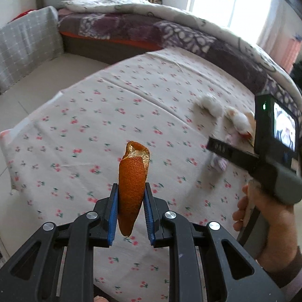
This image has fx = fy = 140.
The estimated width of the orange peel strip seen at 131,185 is 21 mm.
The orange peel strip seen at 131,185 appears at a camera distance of 107 mm.
